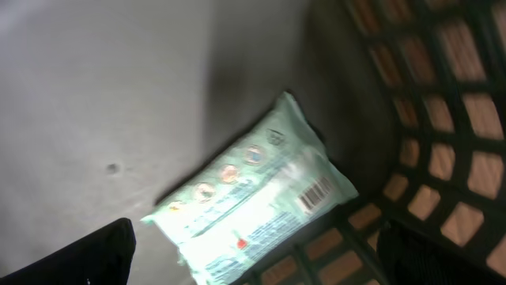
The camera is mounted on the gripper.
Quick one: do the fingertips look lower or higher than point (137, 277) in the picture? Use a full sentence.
The fingertips are higher in the picture.
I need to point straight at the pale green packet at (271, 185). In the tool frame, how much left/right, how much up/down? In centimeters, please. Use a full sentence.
Move the gripper 1.1 cm to the right and 2.1 cm down.
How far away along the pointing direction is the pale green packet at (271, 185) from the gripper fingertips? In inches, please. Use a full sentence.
Depth-wise, along the approach, the pale green packet at (271, 185) lies in front of the fingers by 2.4 in.
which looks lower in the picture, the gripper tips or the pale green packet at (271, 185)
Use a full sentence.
The gripper tips are lower in the picture.
